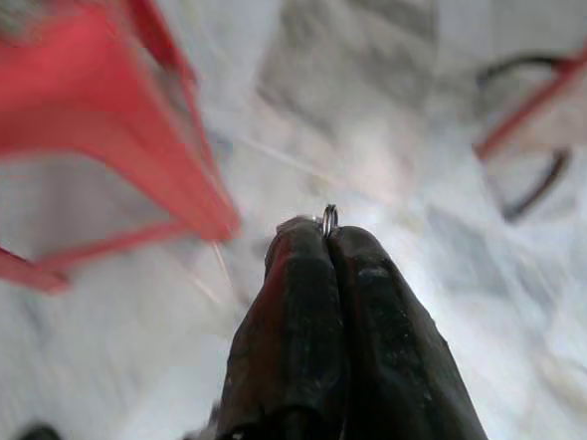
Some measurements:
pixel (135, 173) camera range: 35 centimetres
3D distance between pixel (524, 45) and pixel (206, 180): 75 centimetres
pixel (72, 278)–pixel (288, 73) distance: 53 centimetres
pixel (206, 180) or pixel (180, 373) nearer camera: pixel (206, 180)
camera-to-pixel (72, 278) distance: 66 centimetres
